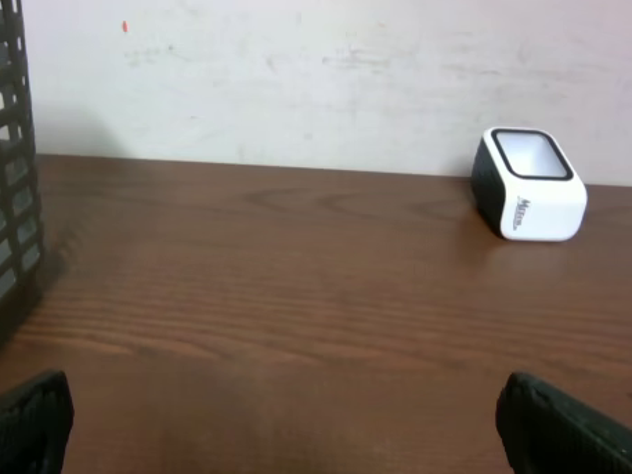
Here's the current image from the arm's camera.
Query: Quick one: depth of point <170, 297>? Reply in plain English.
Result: Looks like 36.7 centimetres.
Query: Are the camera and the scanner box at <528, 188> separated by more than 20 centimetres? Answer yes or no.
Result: Yes.
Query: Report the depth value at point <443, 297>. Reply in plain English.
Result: It's about 40.2 centimetres away.
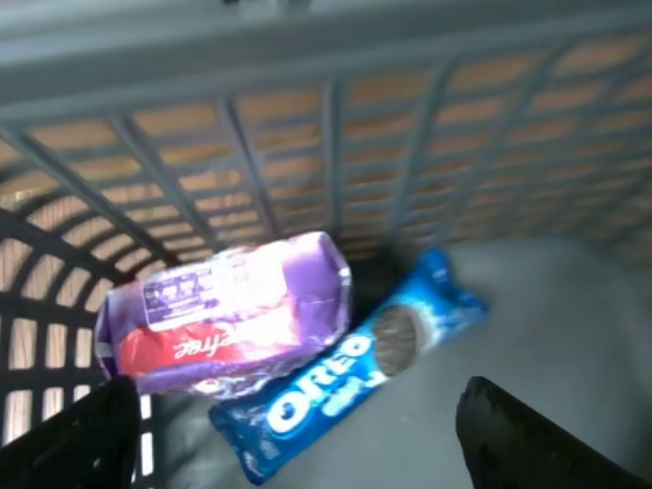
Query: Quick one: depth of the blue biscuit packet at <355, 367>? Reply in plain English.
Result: Looks like 29.8 centimetres.
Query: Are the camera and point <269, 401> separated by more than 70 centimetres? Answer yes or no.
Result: No.
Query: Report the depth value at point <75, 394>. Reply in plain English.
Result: It's about 22.8 centimetres away.
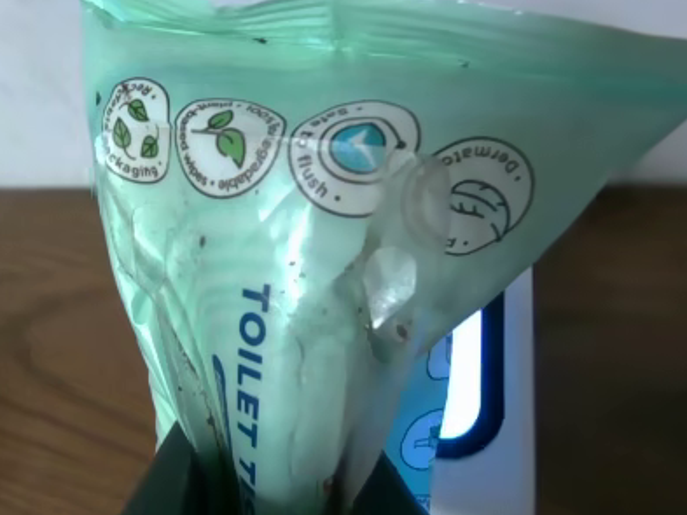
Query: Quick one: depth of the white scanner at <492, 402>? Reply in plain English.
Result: Looks like 16.4 centimetres.
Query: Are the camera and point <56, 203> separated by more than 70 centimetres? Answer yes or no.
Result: No.
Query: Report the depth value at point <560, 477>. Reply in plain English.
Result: It's about 21.7 centimetres away.
